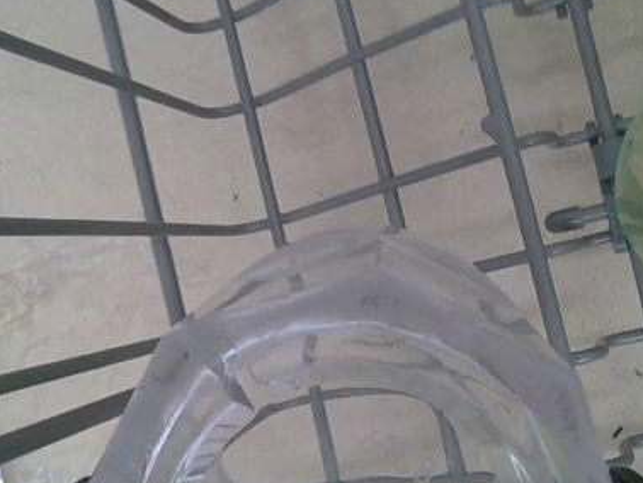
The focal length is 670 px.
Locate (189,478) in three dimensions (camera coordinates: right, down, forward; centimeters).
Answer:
(-1.7, 3.0, 8.3)

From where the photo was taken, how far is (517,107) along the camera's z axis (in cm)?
22.1

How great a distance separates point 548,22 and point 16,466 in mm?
282

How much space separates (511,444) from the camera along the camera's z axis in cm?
8.3

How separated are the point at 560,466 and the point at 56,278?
25.3cm

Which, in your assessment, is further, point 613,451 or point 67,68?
point 67,68

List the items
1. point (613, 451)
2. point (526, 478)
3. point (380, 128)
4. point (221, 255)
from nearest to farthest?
point (526, 478) → point (613, 451) → point (380, 128) → point (221, 255)

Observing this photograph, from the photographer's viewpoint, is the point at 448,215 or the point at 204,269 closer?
the point at 448,215

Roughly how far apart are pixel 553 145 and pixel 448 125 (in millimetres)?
36

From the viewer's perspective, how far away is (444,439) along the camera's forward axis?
0.714 feet

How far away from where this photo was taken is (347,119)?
0.802 ft

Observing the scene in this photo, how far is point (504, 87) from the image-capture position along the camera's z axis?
22.2 cm

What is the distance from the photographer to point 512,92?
221mm

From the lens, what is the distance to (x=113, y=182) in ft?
0.915

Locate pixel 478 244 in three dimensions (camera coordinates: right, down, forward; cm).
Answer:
(5.4, 0.1, 22.6)

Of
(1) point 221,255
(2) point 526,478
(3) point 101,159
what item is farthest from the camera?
(3) point 101,159

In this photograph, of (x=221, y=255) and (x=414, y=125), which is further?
(x=221, y=255)

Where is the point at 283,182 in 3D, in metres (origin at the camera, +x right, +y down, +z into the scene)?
(-0.014, -0.022, 0.253)

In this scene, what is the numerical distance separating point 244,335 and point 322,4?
0.628ft

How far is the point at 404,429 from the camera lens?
0.234 meters

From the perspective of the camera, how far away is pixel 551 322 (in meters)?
0.210

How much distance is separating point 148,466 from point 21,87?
0.259 m

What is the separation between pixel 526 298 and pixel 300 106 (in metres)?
0.108
